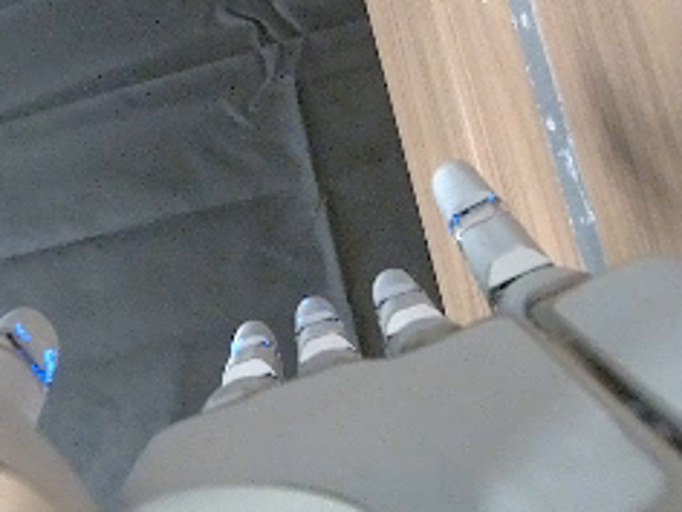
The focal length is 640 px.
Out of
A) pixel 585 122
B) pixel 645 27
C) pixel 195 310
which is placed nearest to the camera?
pixel 645 27

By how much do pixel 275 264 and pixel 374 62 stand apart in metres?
0.165

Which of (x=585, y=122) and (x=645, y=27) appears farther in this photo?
(x=585, y=122)

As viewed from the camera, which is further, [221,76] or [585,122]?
[221,76]

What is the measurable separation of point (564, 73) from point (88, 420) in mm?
395

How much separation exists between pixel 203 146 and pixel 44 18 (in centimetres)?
16.9

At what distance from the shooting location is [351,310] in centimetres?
49.7

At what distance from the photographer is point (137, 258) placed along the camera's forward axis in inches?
19.00

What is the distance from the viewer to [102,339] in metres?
0.475

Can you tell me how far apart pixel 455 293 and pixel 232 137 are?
0.197 m

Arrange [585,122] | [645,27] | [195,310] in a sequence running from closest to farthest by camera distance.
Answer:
1. [645,27]
2. [585,122]
3. [195,310]

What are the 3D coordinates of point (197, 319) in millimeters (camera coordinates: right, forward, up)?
(-112, 484, -44)

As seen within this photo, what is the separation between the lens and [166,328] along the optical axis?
48.1 cm

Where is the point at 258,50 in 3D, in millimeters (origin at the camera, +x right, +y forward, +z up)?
(-68, 501, 151)

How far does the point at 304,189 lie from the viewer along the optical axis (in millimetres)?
499

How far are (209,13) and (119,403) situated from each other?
29.2cm

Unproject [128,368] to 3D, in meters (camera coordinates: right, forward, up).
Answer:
(-0.164, 0.476, -0.079)

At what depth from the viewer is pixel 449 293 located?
1.562ft

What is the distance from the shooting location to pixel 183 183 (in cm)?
49.0

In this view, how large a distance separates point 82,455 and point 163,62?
0.288 m

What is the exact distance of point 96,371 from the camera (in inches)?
18.62

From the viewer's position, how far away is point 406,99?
1.516 ft
